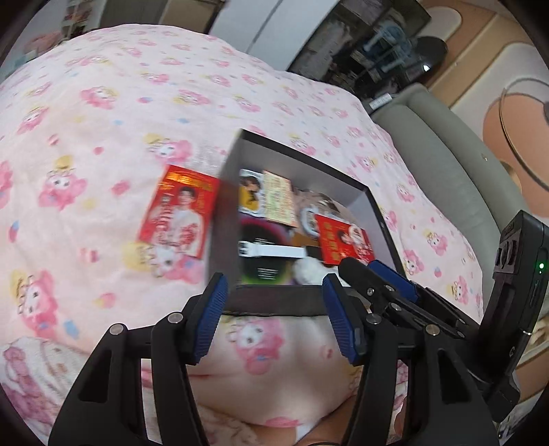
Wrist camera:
**Question:** As seen in the photo, which lies farther from the camera: the black box at [275, 302] or the grey padded headboard at [446, 153]?
**Answer:** The farther one is the grey padded headboard.

**Question:** How far would I have to move to get from the grey padded headboard at [446, 153] to the black box at [275, 302] in a straight line (mm)?
**Answer:** It's about 1201 mm.

**Question:** Less than 400 mm from the camera: is that where point [387, 148] is?
**Answer:** No

**Question:** is point [240, 75] closer than 1000 mm to the camera
**Answer:** Yes

**Question:** Tell me the distance from the viewpoint to point [371, 245]. Give it in mm.
**Answer:** Close to 387 mm.

**Question:** Note to self: check how much farther point [406, 105] is from the camera than point [229, 394]. Give it in mm.
**Answer:** Just about 914 mm.

**Question:** Say how far point [240, 75] is from point [406, 105]. Give it in mm.
**Answer:** About 1179 mm, straight-line.

**Question:** I want to know how far point [152, 348] is from the camera. Give it in mm.
**Answer:** 54 mm.

